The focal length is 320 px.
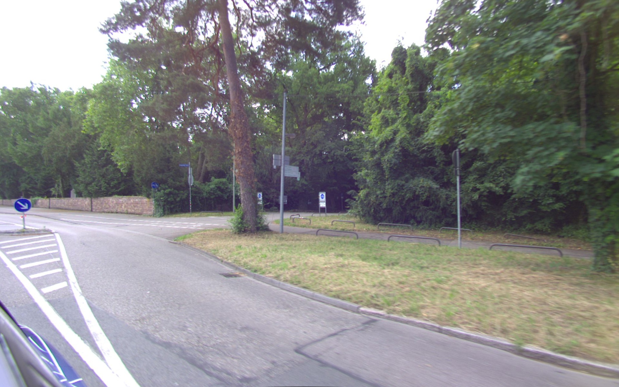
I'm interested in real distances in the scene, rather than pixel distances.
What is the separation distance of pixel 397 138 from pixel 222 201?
58.6 feet

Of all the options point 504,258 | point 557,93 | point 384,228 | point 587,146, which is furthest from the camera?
point 384,228

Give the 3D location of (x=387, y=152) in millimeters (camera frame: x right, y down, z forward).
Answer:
(4864, -2287, 18975)

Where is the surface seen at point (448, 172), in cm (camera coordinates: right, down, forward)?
(795, -106, 1775)

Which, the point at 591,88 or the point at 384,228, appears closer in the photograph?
the point at 591,88

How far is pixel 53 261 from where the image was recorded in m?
7.87

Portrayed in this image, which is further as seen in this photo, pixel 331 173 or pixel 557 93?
pixel 331 173

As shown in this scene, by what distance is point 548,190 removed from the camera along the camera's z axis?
1401cm

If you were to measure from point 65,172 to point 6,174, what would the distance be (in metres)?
32.2

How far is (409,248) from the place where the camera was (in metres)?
10.5

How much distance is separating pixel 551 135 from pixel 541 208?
11375 mm

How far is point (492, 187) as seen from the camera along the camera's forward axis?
14858 millimetres

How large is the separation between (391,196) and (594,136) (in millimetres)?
11905

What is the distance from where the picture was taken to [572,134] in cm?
602

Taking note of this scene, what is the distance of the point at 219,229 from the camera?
61.1 feet

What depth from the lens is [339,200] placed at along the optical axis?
44371mm

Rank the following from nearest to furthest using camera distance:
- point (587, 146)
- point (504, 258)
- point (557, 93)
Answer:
point (587, 146) < point (557, 93) < point (504, 258)

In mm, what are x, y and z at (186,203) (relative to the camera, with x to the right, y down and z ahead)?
(-10333, 949, 28037)

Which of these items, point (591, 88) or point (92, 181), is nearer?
point (591, 88)

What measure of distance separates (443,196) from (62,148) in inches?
1663

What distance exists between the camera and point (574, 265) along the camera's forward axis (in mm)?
7300

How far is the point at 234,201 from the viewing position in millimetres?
31182

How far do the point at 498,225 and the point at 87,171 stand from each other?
41.3 metres
